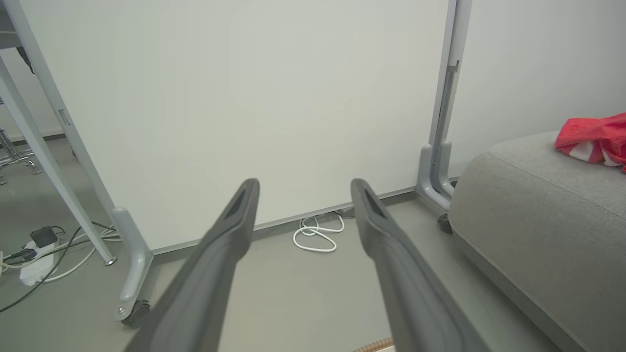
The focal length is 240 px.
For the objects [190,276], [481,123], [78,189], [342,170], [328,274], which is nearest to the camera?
[190,276]

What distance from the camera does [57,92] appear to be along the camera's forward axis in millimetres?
481

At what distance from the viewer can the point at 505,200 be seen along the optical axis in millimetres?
476

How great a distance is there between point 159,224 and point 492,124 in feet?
3.82

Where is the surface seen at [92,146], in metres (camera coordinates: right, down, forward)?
(-0.523, -0.052, 0.547)

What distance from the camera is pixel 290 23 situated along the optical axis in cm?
54.9

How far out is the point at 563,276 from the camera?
37.8 centimetres

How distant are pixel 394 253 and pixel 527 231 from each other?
0.53 meters

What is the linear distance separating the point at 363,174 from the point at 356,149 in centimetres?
9.8

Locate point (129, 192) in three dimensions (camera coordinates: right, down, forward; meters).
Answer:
(-0.485, 0.063, 0.618)

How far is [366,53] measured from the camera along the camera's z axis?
0.63m

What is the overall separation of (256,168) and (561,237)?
2.182ft

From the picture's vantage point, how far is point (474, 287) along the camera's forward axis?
60.5 centimetres

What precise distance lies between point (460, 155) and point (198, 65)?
911 mm

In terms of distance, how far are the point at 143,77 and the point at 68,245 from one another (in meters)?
0.77

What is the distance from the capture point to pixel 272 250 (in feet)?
2.54

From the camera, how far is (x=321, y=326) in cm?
55.5

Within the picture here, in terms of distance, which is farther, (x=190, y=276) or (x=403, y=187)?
(x=403, y=187)

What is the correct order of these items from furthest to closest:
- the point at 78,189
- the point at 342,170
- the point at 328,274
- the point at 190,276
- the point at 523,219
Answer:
the point at 78,189, the point at 342,170, the point at 328,274, the point at 523,219, the point at 190,276

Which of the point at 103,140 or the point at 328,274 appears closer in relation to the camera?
the point at 103,140

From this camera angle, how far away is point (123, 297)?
1.881ft

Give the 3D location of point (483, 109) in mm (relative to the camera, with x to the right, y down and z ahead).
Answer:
(596, -209, 819)

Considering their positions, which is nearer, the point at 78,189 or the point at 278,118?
the point at 278,118
